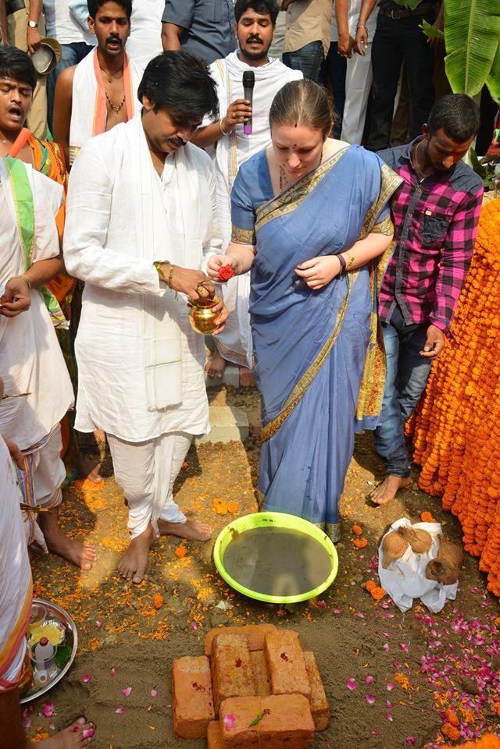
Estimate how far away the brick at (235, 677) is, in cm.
255.3
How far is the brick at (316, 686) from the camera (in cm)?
256.6
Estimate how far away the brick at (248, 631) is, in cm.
281.1
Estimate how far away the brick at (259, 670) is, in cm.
261.5
